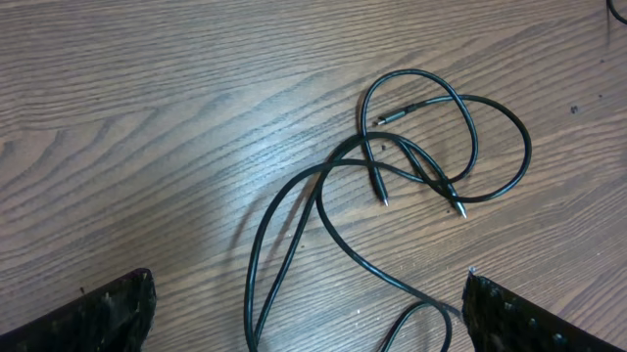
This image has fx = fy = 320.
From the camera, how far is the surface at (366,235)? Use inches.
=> Roughly 10.7in from the viewpoint.
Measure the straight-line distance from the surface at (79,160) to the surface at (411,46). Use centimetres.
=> Roughly 29.1cm.
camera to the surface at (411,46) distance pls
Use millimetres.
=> It's roughly 301mm from the lens.
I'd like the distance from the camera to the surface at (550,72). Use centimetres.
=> Looks like 34.6cm.
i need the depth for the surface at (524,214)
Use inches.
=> The depth is 12.6in.
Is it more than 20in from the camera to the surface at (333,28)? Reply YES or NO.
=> NO
